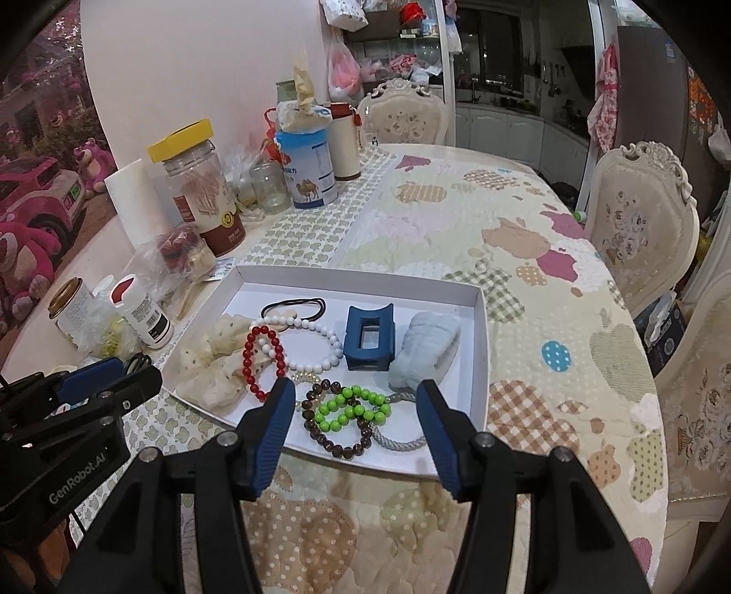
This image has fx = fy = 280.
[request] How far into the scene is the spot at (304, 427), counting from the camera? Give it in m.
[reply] 0.238 meters.
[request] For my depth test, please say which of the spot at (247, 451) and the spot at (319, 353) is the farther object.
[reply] The spot at (319, 353).
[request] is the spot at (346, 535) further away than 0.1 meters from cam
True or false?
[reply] True.
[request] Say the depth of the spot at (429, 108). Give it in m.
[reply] 1.119 meters.
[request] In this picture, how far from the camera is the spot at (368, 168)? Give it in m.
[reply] 0.670 meters.
